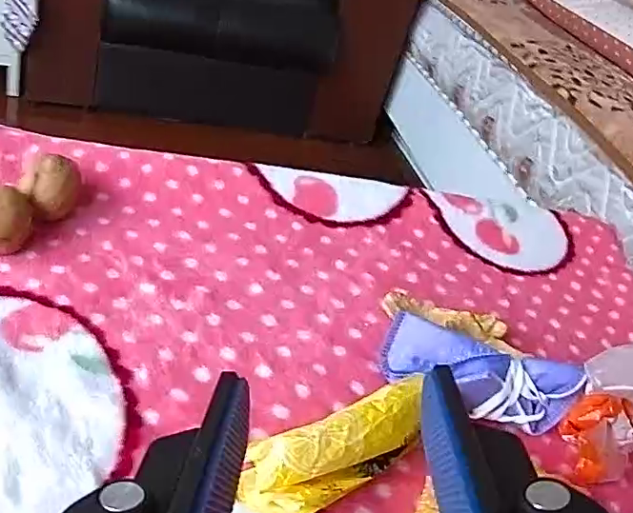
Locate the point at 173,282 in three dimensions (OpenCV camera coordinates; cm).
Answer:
(-7.2, 1.3, 29.0)

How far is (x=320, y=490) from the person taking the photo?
20.7cm

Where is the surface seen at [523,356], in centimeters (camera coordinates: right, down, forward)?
(10.0, 4.9, 27.0)

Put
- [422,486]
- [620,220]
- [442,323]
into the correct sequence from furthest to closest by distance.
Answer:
[620,220] > [442,323] > [422,486]

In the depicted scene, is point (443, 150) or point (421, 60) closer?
point (443, 150)

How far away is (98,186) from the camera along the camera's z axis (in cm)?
32.4

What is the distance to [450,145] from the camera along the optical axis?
119.5cm

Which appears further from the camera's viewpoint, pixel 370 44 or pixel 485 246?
pixel 370 44

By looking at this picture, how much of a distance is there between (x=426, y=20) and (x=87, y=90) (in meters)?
0.839

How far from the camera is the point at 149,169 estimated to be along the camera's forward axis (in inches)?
13.46

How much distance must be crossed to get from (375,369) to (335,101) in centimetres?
123.7

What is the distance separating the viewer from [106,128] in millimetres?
1319

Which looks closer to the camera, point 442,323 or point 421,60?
point 442,323

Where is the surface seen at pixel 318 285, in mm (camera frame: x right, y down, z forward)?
(1, 15, 319)

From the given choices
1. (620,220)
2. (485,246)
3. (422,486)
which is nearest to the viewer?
(422,486)

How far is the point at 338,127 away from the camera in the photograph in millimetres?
1489

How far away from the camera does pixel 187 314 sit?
10.89 inches

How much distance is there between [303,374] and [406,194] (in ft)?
0.564

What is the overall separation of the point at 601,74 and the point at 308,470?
0.978 metres

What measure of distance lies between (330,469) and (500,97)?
37.51 inches

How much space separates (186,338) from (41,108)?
1288 mm

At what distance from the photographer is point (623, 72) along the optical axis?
3.316 feet

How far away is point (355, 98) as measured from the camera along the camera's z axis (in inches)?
56.89
